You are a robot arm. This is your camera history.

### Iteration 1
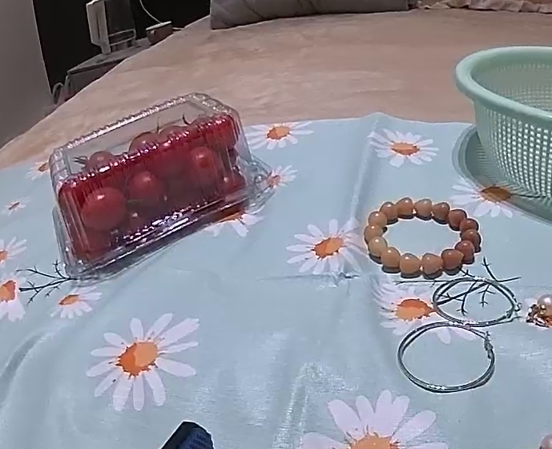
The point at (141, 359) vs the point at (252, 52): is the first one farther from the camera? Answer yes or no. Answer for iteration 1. no

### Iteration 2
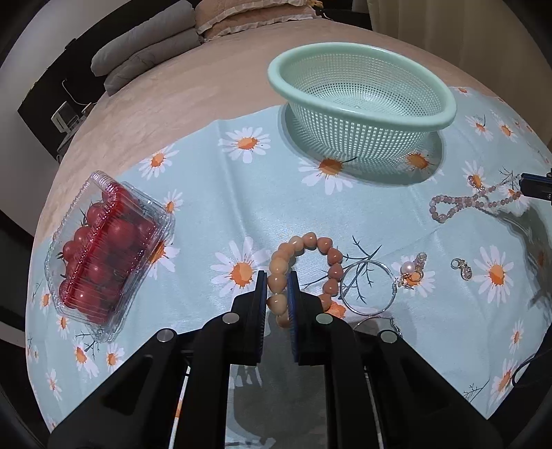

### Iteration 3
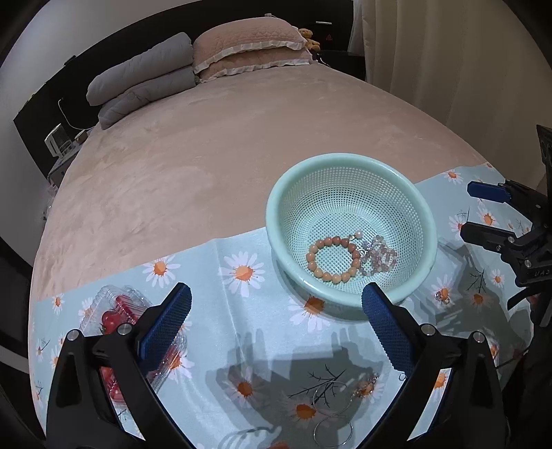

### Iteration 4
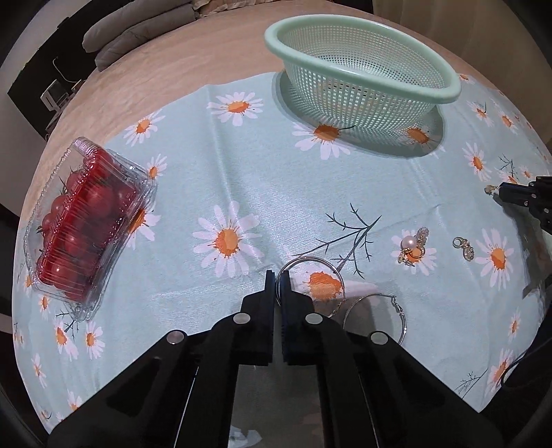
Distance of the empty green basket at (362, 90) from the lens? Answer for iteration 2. 0.256 m

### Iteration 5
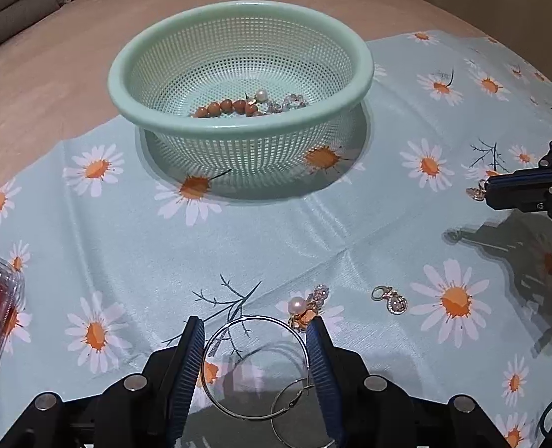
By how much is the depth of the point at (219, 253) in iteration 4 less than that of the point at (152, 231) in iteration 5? 0.065 m
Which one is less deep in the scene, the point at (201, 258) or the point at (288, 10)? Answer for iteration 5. the point at (201, 258)
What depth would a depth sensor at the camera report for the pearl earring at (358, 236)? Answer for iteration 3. 0.292 m
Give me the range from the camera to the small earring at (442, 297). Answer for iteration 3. 0.225 m
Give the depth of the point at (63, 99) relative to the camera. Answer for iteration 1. 2.068 m
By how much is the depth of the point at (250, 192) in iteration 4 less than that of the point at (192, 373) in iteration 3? 0.037 m
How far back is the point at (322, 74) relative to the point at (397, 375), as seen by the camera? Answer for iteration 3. 0.646 m
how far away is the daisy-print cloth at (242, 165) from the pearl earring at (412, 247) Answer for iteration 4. 0.149 m
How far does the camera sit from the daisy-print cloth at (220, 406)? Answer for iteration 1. 0.211 m
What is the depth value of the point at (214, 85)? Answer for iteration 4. 0.217 m
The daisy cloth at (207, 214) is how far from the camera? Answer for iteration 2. 0.195 m
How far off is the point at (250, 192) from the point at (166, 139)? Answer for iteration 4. 0.126 m
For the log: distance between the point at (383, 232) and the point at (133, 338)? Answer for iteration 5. 0.186 m
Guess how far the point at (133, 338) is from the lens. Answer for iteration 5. 0.171 m
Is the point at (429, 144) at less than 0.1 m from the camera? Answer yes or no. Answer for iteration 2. no
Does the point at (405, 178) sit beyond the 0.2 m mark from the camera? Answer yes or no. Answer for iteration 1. yes
